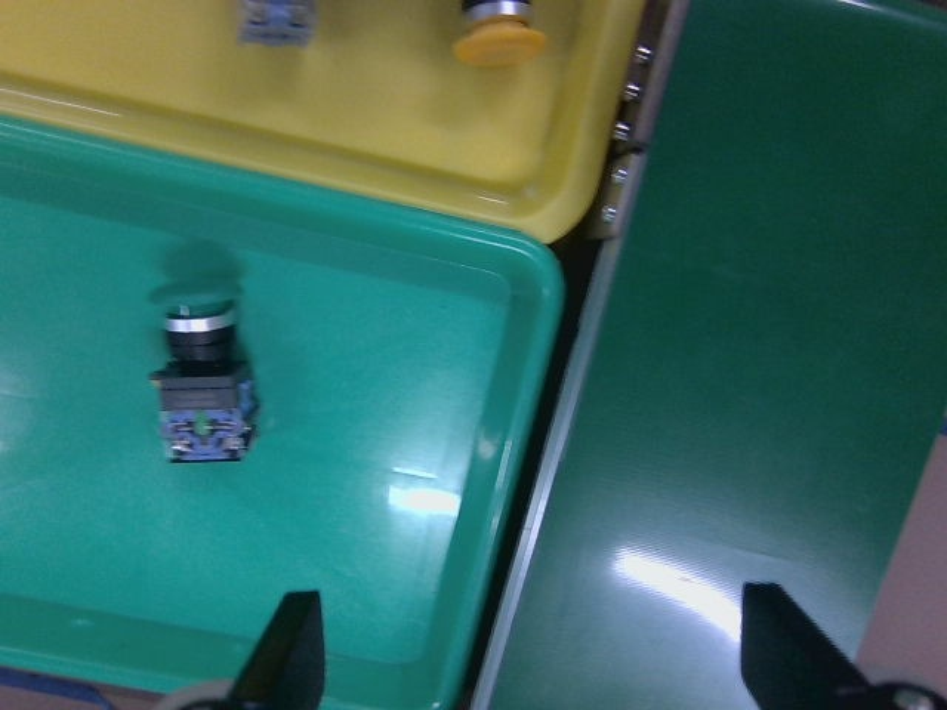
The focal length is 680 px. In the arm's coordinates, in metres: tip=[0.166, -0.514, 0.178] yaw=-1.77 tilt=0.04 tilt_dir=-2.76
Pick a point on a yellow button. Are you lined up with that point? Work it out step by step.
Yellow button: pixel (500, 43)
Going straight down, the gripper lands at: (496, 437)
Gap right in the picture ≈ 0.004 m
Gap up in the picture ≈ 0.170 m
Picture right, in the arm's axes = (cos(yaw), sin(yaw)) = (cos(-1.77), sin(-1.77)) = (-0.198, -0.980)
Picture up, in the arm's axes = (-sin(yaw), cos(yaw)) = (0.980, -0.198)
Move = gap right · picture right + gap up · picture up = 0.004 · (-0.198, -0.980) + 0.170 · (0.980, -0.198) = (0.166, -0.038) m
Goal = tip + move = (0.166, -0.514) + (0.166, -0.038) = (0.332, -0.552) m
Length of the move = √(0.166² + (-0.038)²) = 0.170 m
Lined up (within 0.02 m)? 0.170 ≥ 0.02, so no
